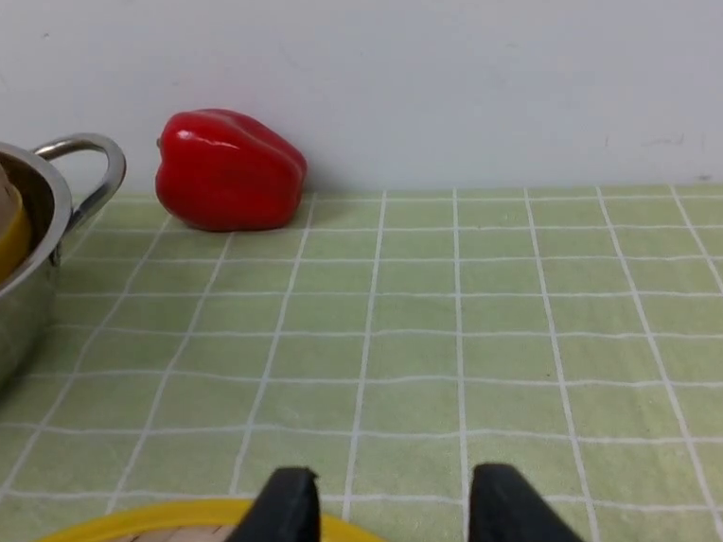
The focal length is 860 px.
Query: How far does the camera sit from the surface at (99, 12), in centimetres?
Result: approx. 55.0 centimetres
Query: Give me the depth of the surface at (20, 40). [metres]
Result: approx. 0.563 metres
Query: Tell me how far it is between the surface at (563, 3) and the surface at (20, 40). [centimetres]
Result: approx. 34.4 centimetres
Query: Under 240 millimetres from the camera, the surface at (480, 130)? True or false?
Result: false
